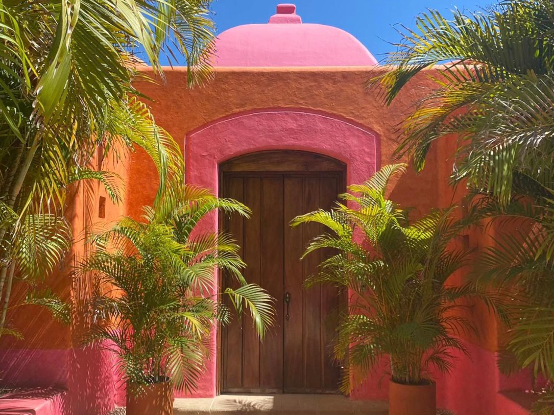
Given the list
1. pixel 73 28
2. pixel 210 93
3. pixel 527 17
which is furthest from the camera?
pixel 210 93

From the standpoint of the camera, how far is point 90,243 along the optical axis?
17.5 feet

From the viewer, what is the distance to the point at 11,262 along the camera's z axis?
3859 millimetres

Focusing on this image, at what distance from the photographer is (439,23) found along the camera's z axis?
12.7ft

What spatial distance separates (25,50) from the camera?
332cm

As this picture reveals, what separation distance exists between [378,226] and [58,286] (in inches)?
113

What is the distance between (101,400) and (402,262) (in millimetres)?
3251

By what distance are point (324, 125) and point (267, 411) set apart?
3.15 m

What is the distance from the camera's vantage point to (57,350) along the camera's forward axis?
4857mm

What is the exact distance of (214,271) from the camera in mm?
6163

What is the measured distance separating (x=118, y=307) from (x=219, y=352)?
1.85 metres

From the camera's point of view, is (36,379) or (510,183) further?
(36,379)

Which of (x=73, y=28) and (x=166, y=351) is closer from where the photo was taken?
(x=73, y=28)

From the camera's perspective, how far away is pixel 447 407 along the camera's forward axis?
19.4 ft

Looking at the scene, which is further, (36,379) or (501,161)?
(36,379)

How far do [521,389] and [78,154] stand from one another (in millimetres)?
4178

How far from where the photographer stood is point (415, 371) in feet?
16.3

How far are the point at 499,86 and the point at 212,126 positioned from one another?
3686 mm

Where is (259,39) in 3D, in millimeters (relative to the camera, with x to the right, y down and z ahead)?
(-236, -2311, 7683)

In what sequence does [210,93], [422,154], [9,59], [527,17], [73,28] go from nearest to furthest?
1. [73,28]
2. [9,59]
3. [527,17]
4. [422,154]
5. [210,93]

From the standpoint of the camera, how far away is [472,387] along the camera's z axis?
5.28 m

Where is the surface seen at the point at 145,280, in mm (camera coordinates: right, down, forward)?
(-1126, 627, 4776)

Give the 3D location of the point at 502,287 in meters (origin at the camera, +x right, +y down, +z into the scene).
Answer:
(1.80, 0.64, 4.47)
